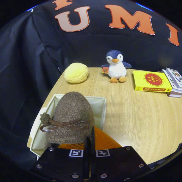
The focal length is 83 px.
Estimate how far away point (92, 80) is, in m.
0.575
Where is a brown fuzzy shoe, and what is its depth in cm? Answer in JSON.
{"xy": [71, 113], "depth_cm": 13.9}
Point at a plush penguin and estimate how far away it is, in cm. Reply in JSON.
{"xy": [116, 66], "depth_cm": 46.0}
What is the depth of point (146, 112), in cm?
35.0
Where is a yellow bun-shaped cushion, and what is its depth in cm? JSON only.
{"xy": [76, 72], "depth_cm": 49.0}
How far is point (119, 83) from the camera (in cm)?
51.2
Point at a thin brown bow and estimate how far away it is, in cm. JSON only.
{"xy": [62, 125], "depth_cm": 11.9}
